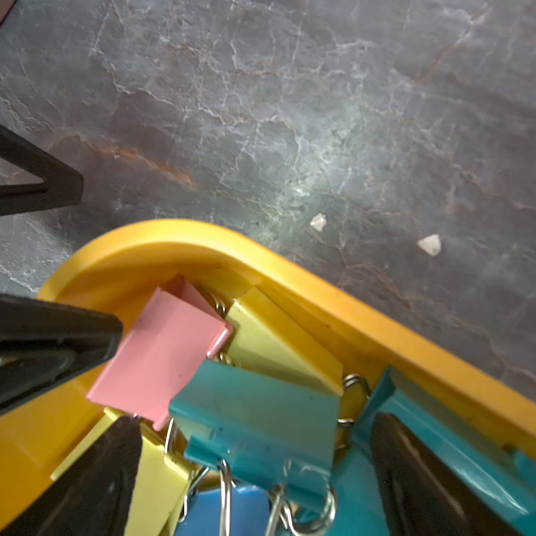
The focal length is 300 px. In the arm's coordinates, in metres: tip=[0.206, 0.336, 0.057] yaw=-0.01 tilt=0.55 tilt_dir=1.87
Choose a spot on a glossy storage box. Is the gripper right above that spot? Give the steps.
Glossy storage box: at (8, 458)
Going straight down, the gripper lands at: (271, 387)
Error right in the picture ≈ -0.079 m
Error up in the picture ≈ -0.009 m
Picture right, in the arm's axes = (cos(yaw), sin(yaw)) = (cos(-0.01), sin(-0.01)) = (1.000, -0.010)
Picture up, in the arm's axes = (-sin(yaw), cos(yaw)) = (0.010, 1.000)
Move = error right × picture right + error up × picture up = -0.079 × (1.000, -0.010) + (-0.009) × (0.010, 1.000) = (-0.079, -0.008) m
Target = tip + move = (0.206, 0.336) + (-0.079, -0.008) = (0.127, 0.328) m
Length of the move = √((-0.079)² + (-0.008)²) = 0.079 m
Lined up (within 0.02 m)? 0.079 ≥ 0.02, so no
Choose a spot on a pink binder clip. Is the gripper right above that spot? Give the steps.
Pink binder clip: at (177, 333)
Going straight down, the gripper lands at: (271, 387)
Error right in the picture ≈ -0.028 m
Error up in the picture ≈ 0.028 m
Picture right, in the arm's axes = (cos(yaw), sin(yaw)) = (cos(-0.01), sin(-0.01)) = (1.000, -0.010)
Picture up, in the arm's axes = (-sin(yaw), cos(yaw)) = (0.010, 1.000)
Move = error right × picture right + error up × picture up = -0.028 × (1.000, -0.010) + 0.028 × (0.010, 1.000) = (-0.028, 0.028) m
Target = tip + move = (0.206, 0.336) + (-0.028, 0.028) = (0.178, 0.364) m
Length of the move = √((-0.028)² + 0.028²) = 0.040 m
Lined up (within 0.02 m)? 0.040 ≥ 0.02, so no
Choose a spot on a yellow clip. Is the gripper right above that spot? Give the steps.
Yellow clip: at (273, 349)
Going straight down, the gripper lands at: (271, 387)
Error right in the picture ≈ 0.004 m
Error up in the picture ≈ 0.022 m
Picture right, in the arm's axes = (cos(yaw), sin(yaw)) = (cos(-0.01), sin(-0.01)) = (1.000, -0.010)
Picture up, in the arm's axes = (-sin(yaw), cos(yaw)) = (0.010, 1.000)
Move = error right × picture right + error up × picture up = 0.004 × (1.000, -0.010) + 0.022 × (0.010, 1.000) = (0.004, 0.022) m
Target = tip + move = (0.206, 0.336) + (0.004, 0.022) = (0.210, 0.358) m
Length of the move = √(0.004² + 0.022²) = 0.022 m
Lined up (within 0.02 m)? 0.022 ≥ 0.02, so no
